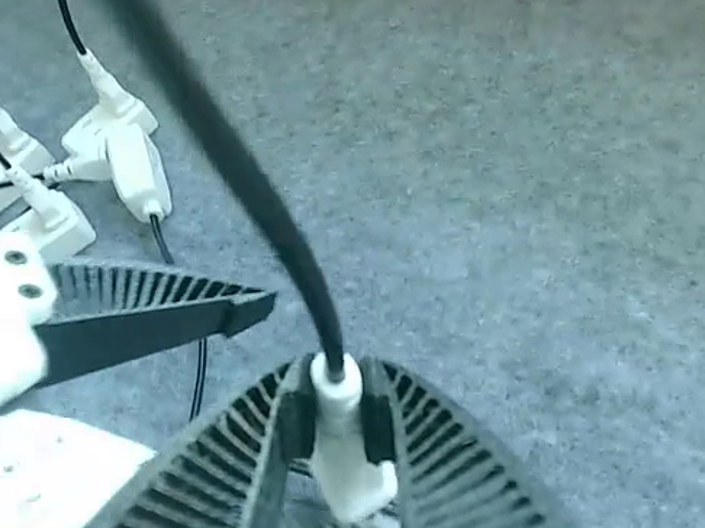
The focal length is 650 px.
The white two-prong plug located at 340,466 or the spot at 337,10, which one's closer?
the white two-prong plug located at 340,466

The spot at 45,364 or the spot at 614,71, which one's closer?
the spot at 45,364

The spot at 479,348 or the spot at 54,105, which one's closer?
the spot at 479,348

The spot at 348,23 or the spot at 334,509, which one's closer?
the spot at 334,509

